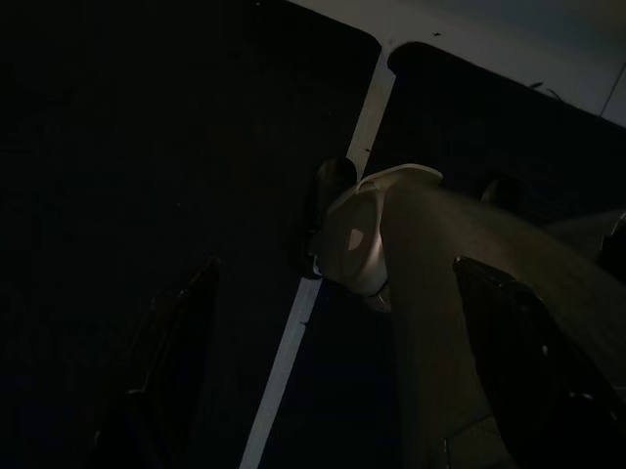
What depth does the camera see the spot at pixel [164, 297] at (millimetres)? It's roughly 83mm from the lens.
How far back from the lens is the spot at pixel [272, 345] (millimetres)? Close to 638mm.
Checking: how far is the spot at pixel [272, 366] from my camera right now (millimetres)? The camera is 644mm from the spot at pixel [272, 366].
In this picture, how far from the camera is the spot at pixel [322, 175] (millimetres)? The spot at pixel [322, 175] sits about 587mm away.
Estimate the distance from the camera to the spot at pixel [342, 350]. (Unit: millimetres) 654mm, roughly.
quick q: the spot at pixel [96, 99] under 220mm from the cam? Return a boolean. false
Give me the depth of the spot at pixel [296, 323]. (Unit: millimetres) 636mm.
